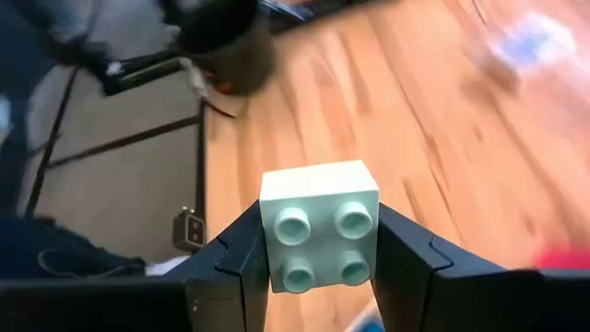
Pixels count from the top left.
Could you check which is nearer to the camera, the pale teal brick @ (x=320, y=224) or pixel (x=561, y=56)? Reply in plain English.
The pale teal brick @ (x=320, y=224) is closest.
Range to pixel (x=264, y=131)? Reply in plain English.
The depth is 0.555 m.
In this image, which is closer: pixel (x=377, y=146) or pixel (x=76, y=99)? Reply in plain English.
Pixel (x=377, y=146), I think.
